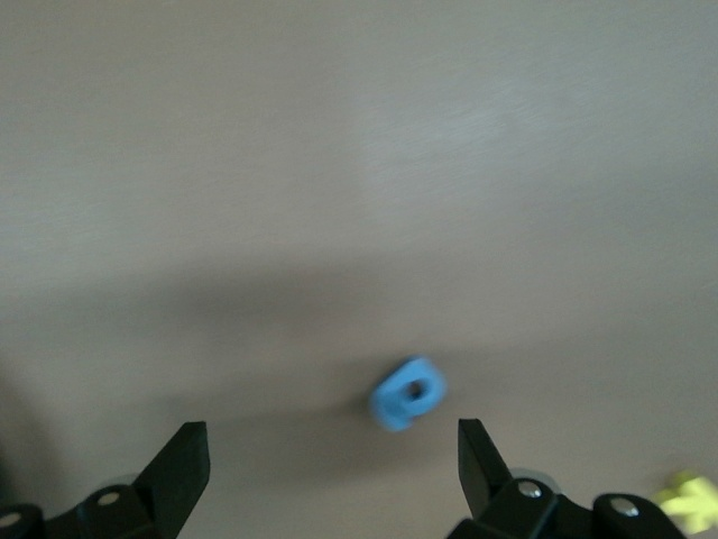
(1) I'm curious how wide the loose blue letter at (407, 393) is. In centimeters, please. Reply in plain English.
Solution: A grasp on the loose blue letter at (407, 393) requires a jaw opening of about 2.5 cm.
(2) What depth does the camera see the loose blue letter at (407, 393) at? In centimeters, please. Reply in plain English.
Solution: The distance from the camera to the loose blue letter at (407, 393) is 20.5 cm.
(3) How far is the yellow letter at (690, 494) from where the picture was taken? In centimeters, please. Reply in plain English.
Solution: Relative to the camera, the yellow letter at (690, 494) sits at a depth of 21.1 cm.
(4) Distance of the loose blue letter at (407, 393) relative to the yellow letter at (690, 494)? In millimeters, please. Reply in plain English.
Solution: The Euclidean distance from the yellow letter at (690, 494) to the loose blue letter at (407, 393) measures 148 mm.
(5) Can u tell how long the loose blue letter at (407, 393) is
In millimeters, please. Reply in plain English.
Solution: The actual length of the loose blue letter at (407, 393) is close to 38 mm.
